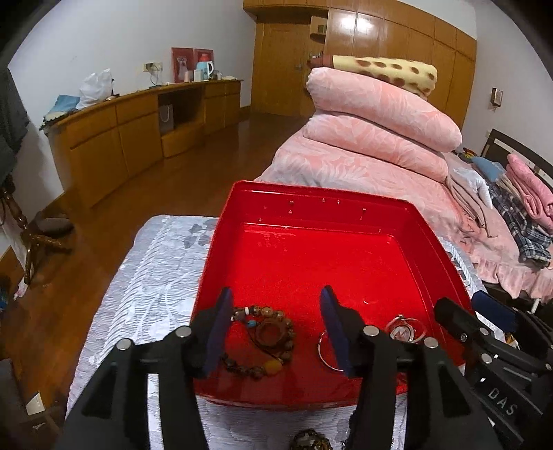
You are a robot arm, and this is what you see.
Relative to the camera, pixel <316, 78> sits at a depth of 605 mm.
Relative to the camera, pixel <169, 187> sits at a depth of 1238 mm.
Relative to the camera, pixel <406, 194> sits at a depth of 575 mm.
